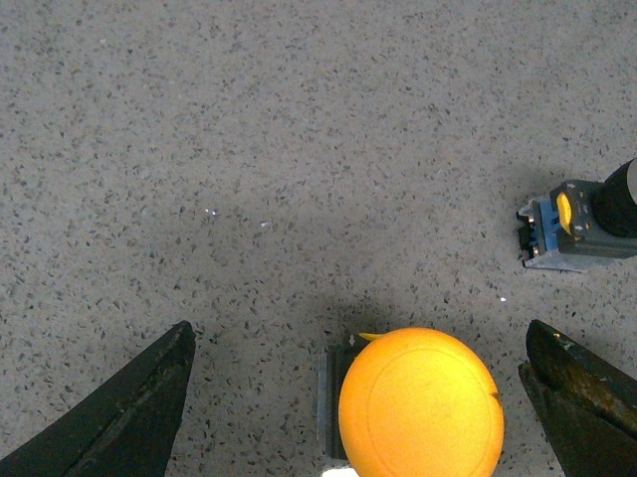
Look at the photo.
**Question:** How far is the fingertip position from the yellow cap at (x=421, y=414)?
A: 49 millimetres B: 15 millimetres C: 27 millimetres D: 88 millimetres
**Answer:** C

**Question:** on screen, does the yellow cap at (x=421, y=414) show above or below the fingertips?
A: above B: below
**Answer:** B

